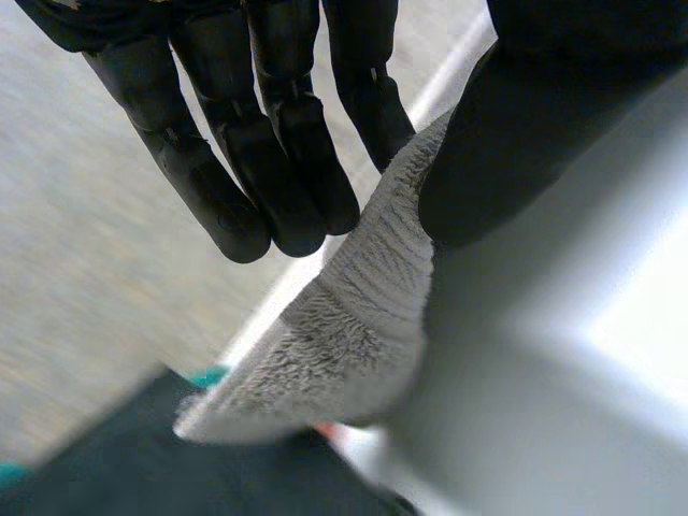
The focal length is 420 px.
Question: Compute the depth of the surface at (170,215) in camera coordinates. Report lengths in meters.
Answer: 0.551 m

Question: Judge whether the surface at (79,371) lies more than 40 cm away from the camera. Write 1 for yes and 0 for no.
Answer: 1

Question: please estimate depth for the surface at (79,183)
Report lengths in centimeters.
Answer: 50.1 cm

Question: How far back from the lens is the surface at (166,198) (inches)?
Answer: 21.5 in

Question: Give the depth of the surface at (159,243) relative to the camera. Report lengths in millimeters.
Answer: 550 mm

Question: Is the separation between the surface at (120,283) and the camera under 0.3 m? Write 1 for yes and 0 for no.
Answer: 0

